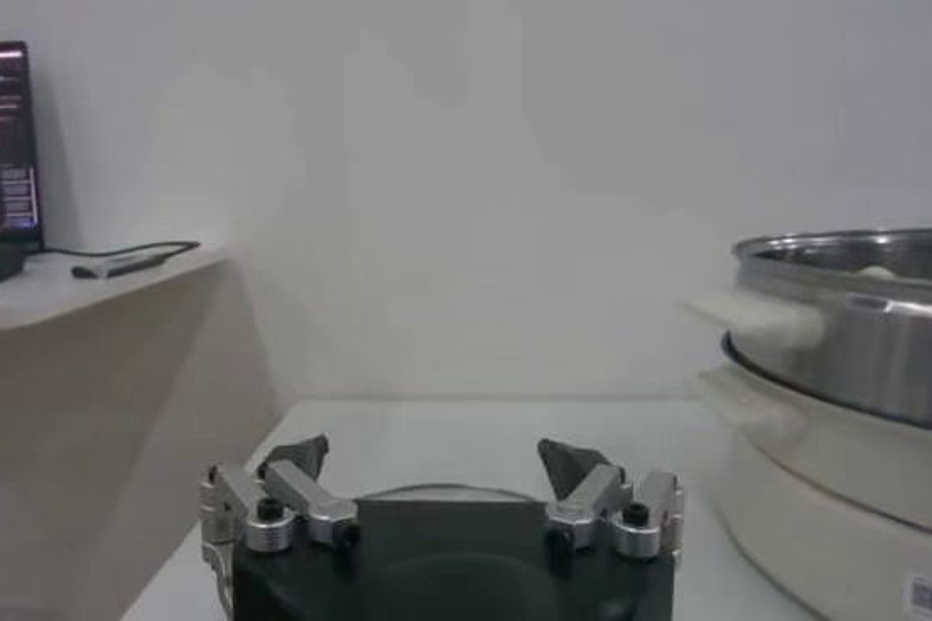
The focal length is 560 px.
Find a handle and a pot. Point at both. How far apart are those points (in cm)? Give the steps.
Handle: at (775, 323), depth ≈ 32.3 cm
Pot: at (836, 313), depth ≈ 31.1 cm
Offset in the image plane ≈ 2.7 cm
Depth offset = 32.3 - 31.1 = 1.2 cm
Straight-line distance = √(offset in the image plane² + depth offset²) = √(2.7² + 1.2²) = 3.0 cm
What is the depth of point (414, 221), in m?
0.68
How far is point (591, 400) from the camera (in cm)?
68.4
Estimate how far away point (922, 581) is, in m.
0.29
